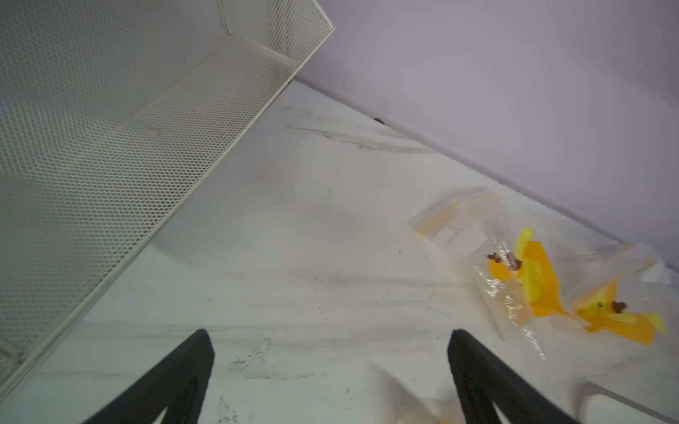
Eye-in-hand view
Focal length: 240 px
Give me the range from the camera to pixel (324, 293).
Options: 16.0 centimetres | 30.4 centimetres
30.4 centimetres
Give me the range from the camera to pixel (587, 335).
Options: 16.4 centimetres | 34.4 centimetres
34.4 centimetres
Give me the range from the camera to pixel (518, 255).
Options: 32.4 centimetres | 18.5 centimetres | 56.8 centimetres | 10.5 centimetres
32.4 centimetres
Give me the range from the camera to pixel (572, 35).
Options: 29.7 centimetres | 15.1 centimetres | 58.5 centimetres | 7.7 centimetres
29.7 centimetres
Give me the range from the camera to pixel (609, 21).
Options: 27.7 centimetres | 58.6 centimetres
27.7 centimetres
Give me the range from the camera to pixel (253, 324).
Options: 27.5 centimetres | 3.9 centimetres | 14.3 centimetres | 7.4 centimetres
27.5 centimetres
